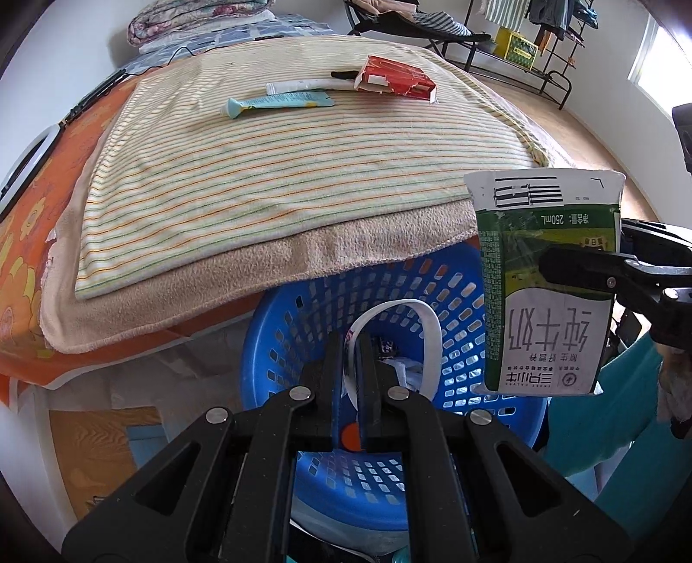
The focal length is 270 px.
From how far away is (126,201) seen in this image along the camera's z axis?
14.3 cm

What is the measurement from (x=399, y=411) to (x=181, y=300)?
125mm

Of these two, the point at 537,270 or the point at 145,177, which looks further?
the point at 145,177

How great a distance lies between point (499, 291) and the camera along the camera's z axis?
0.12 meters

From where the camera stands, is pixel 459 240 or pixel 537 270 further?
pixel 459 240

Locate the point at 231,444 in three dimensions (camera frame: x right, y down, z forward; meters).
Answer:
(-0.032, 0.047, 0.057)

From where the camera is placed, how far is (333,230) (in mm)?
151

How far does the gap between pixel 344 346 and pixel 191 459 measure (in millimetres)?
74

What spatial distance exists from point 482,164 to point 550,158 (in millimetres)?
165

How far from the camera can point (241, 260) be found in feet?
0.45

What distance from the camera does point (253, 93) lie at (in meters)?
0.23

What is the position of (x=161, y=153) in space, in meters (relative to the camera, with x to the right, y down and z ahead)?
(-0.159, -0.102, 0.170)

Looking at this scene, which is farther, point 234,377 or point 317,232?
point 234,377

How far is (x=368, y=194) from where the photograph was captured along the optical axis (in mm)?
167

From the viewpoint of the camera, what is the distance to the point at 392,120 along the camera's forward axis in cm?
21.8

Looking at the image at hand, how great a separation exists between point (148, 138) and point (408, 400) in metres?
0.29

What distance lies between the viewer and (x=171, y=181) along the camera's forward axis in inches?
6.18

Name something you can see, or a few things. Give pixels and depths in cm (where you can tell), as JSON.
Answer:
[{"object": "beige towel", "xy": [259, 268], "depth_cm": 13.8}, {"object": "white strip", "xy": [427, 319]}, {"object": "striped blanket", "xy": [302, 142], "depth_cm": 18.9}]
